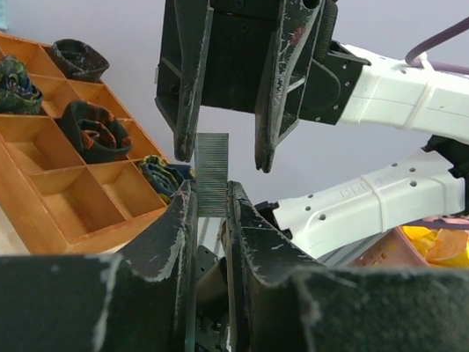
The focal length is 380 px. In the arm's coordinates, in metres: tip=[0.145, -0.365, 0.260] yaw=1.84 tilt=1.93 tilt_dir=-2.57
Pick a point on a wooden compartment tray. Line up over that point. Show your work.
Wooden compartment tray: at (80, 206)
Spot straight below the gripper: (211, 190)
Error right in the picture ≈ -0.017 m
Error up in the picture ≈ 0.257 m (as if seen from straight overhead; perspective puts the point's pixel below the landing spot)
Picture right, in the arm's axes = (cos(yaw), sin(yaw)) = (cos(1.84), sin(1.84)) = (-0.266, 0.964)
Picture up, in the arm's axes = (-sin(yaw), cos(yaw)) = (-0.964, -0.266)
Move = error right × picture right + error up × picture up = -0.017 × (-0.266, 0.964) + 0.257 × (-0.964, -0.266) = (-0.243, -0.085) m
New position = tip + move = (0.145, -0.365) + (-0.243, -0.085) = (-0.098, -0.450) m
Distance to move = √((-0.243)² + (-0.085)²) = 0.257 m
Lined up before the move (within 0.02 m)? 0.257 ≥ 0.02, so no
